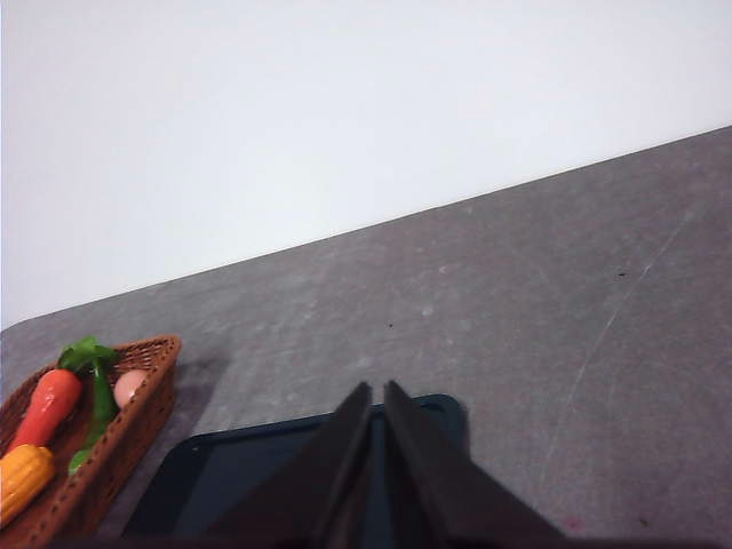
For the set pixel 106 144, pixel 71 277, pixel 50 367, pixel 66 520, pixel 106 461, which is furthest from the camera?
pixel 71 277

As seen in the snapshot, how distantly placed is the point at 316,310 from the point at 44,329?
57.2 centimetres

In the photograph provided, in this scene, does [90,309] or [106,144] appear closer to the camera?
[106,144]

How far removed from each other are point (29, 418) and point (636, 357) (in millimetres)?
575

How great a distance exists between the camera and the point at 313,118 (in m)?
0.705

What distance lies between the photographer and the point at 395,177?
0.734m

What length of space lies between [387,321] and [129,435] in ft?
0.856

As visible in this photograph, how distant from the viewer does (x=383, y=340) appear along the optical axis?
0.512 metres

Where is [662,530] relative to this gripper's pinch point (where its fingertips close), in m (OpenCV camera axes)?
(0.151, 0.106, 0.149)

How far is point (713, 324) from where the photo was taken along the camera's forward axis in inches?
15.06

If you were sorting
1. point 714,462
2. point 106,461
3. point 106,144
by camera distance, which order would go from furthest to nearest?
point 106,144 > point 106,461 > point 714,462

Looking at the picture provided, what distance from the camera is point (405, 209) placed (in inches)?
29.77

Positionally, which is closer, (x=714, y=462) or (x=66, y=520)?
(x=714, y=462)

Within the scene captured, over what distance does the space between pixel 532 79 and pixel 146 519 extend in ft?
2.059

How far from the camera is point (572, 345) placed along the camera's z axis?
0.414 meters

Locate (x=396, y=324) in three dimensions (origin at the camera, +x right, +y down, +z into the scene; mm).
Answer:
(22, 53, 529)

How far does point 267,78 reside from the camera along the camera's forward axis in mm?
685

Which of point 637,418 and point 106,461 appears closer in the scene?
point 637,418

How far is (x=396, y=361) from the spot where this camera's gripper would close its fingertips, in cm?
35.5

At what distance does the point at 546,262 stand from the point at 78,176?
688 millimetres

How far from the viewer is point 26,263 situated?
874mm

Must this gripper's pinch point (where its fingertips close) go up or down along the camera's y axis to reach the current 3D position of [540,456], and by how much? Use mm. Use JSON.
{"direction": "down", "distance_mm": 90}

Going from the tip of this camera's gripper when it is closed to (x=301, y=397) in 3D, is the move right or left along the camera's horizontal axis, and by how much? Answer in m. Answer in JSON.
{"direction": "left", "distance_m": 0.069}

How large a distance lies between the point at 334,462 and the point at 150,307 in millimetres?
808

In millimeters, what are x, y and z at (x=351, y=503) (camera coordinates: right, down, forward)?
(-4, 39, 87)

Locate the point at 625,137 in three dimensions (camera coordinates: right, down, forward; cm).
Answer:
(32.5, -17.6, 67.5)

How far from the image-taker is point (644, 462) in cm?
30.9
